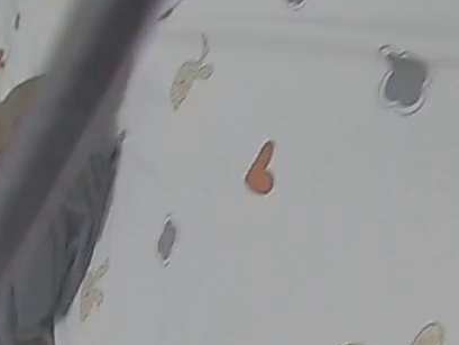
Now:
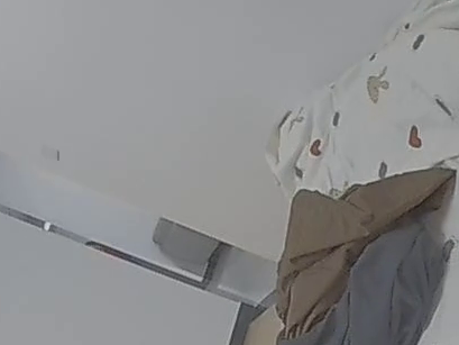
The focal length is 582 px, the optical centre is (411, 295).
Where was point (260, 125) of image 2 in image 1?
out of view
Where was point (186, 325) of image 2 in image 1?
out of view
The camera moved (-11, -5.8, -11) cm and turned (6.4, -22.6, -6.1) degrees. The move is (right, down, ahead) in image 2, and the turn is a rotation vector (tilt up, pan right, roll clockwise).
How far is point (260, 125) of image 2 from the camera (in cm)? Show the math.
In image 1: out of view, so can't triangulate
Depth by eye ≈ 175.0 cm
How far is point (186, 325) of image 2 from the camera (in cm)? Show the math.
In image 1: out of view, so can't triangulate
Depth by eye ≈ 345.4 cm
